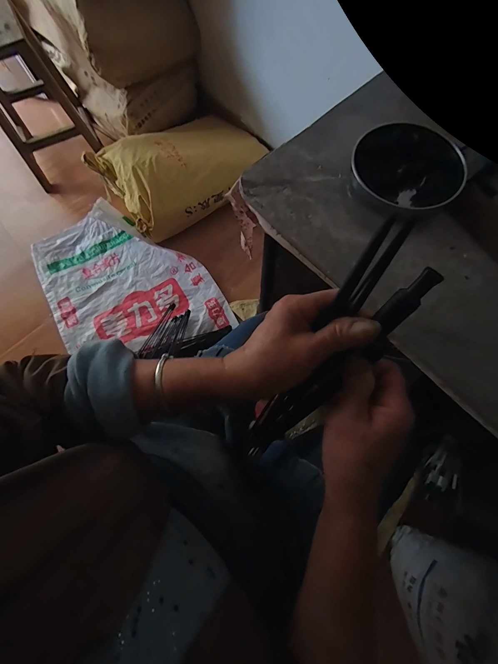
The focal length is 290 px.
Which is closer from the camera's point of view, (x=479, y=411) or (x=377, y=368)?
(x=377, y=368)

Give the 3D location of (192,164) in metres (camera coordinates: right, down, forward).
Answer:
(-0.228, -0.681, 1.169)

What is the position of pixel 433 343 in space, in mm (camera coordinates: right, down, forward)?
(208, 13, 323)

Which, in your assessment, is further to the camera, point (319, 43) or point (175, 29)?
point (319, 43)

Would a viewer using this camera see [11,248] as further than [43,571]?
Yes

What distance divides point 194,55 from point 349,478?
1.742 meters

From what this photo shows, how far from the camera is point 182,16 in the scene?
3.665ft

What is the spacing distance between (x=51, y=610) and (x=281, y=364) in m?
0.178

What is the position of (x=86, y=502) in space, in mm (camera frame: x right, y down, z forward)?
(-102, 107, 180)

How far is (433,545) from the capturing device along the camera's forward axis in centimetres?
86.8

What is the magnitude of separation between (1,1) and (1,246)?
2.948ft

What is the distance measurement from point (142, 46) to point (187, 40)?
0.706ft

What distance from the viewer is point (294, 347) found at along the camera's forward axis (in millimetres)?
217

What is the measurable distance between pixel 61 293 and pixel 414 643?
1699mm

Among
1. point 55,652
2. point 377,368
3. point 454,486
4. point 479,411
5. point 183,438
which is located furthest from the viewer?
point 454,486

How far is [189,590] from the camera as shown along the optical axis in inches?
7.82

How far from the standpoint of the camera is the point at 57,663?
0.125m

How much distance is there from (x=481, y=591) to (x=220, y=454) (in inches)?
31.64

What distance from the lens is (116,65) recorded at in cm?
110.8

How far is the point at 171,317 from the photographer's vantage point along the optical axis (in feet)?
3.828

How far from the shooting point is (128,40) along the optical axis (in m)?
1.058

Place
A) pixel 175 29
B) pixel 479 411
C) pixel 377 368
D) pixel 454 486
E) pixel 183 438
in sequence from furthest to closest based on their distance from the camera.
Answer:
pixel 175 29, pixel 454 486, pixel 183 438, pixel 479 411, pixel 377 368

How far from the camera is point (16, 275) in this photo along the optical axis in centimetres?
131.7
